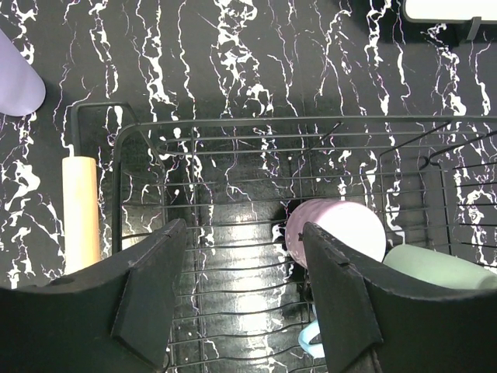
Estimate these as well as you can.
The pink cup @ (351,221) sideways from the fingers: how far?
A: 102 mm left
B: 102 mm right
B
How far should the end effector advance along its axis to be level with the pink cup @ (351,221)?
A: 179 mm
B: 361 mm
C: 89 mm
D: 44 mm
C
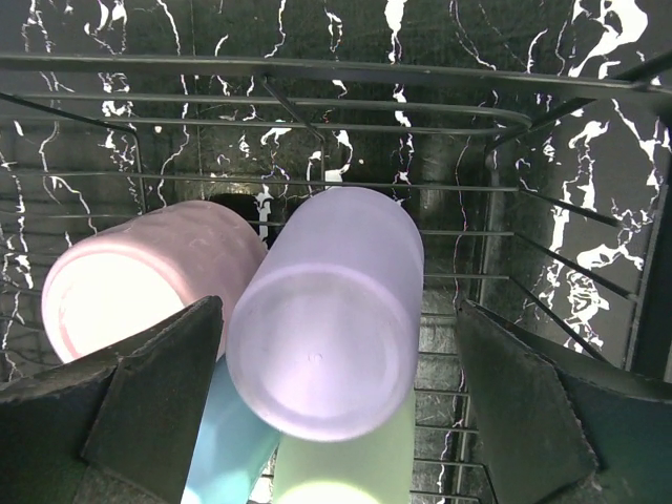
The pink cup @ (127,277) sideways from the fingers: how far?
A: 89 mm right
B: 89 mm left
B
How far should the end effector advance along its axis to be level with the pink cup @ (127,277)?
A: 48 mm
B: 13 mm
C: 25 mm
C
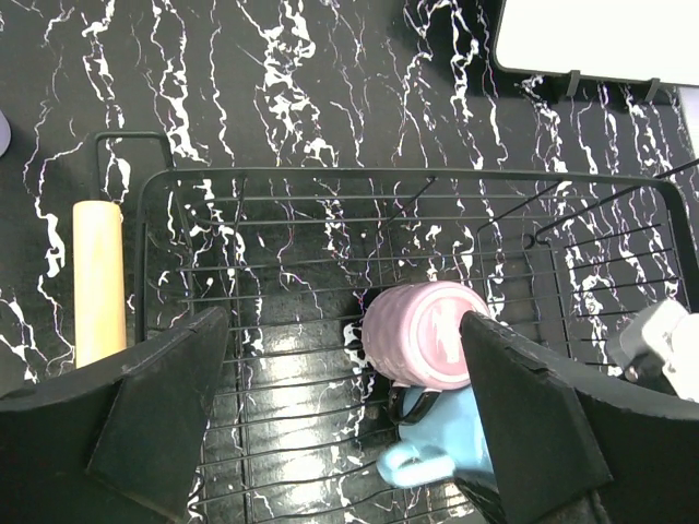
The pink cup sideways from the fingers: how far?
A: 45 mm right
B: 45 mm left
A
How far should the end effector advance along its axis to be level with the pink cup?
A: 156 mm
B: 80 mm
B
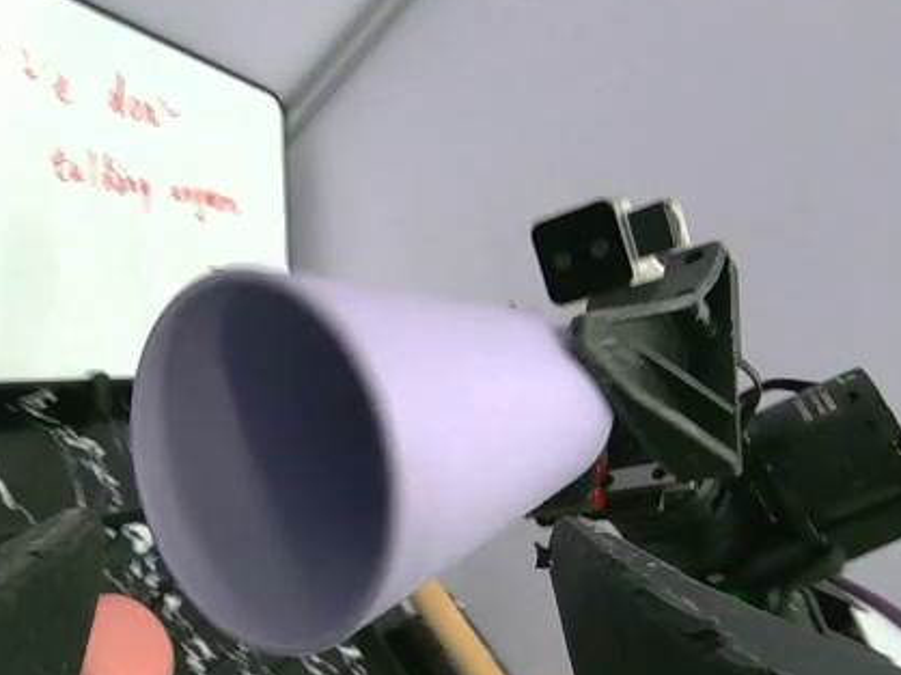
The pink cup @ (128,667) sideways from the fingers: how far?
A: 91 mm left
B: 91 mm right
A
How far should the end effector advance along its axis to be level with the pink cup @ (128,667)?
A: 54 mm
B: 106 mm
C: 75 mm
D: 149 mm
C
